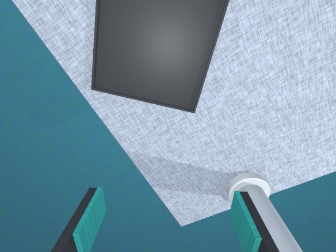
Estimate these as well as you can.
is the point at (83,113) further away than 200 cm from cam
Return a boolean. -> false
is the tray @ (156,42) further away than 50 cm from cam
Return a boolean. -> false
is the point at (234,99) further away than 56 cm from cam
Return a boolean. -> false
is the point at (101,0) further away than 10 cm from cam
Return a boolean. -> true
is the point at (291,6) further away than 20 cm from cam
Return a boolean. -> true
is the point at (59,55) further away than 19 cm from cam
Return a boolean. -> true
